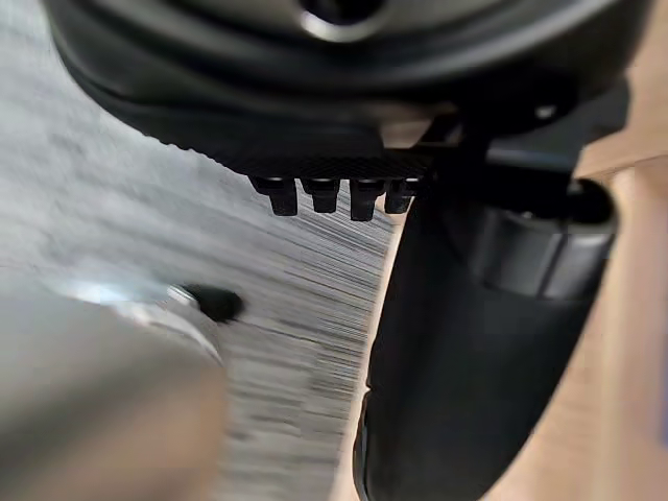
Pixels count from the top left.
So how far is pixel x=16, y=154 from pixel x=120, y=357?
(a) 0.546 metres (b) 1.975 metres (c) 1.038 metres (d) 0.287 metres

a

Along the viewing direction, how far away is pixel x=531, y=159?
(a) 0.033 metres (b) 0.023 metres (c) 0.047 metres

c

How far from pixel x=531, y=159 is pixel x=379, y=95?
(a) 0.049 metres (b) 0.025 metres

b

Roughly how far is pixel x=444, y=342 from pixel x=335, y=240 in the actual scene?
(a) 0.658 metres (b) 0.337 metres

a

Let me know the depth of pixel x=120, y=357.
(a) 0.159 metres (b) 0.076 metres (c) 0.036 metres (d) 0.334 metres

a

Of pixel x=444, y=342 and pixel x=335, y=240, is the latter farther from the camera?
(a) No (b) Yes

b

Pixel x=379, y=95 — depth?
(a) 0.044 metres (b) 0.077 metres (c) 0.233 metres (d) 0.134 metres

a

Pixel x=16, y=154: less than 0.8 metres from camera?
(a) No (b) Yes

b

